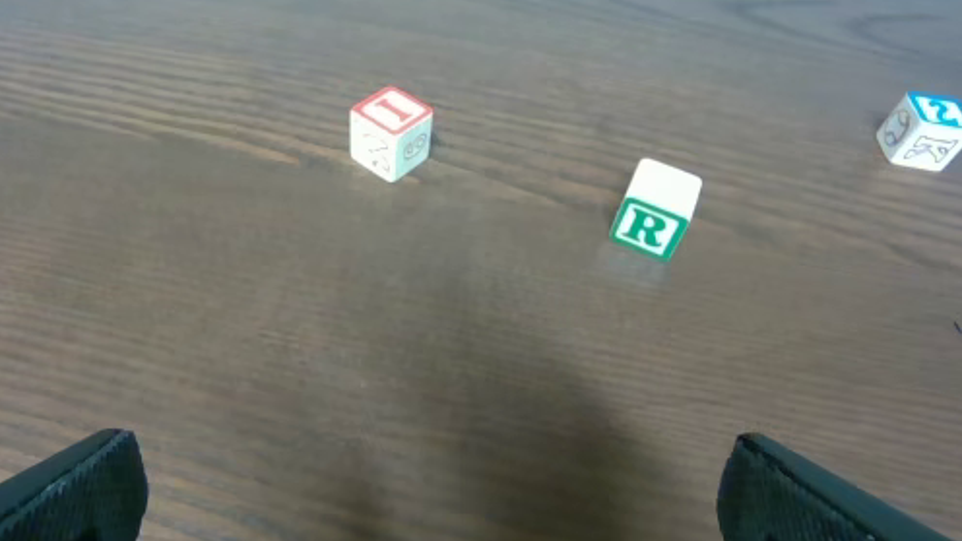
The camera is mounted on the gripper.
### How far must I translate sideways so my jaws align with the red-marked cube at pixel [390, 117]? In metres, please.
0.017 m to the left or so.

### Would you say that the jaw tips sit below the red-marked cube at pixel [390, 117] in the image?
Yes.

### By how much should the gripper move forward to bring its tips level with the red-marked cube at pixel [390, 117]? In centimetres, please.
About 22.6 cm.

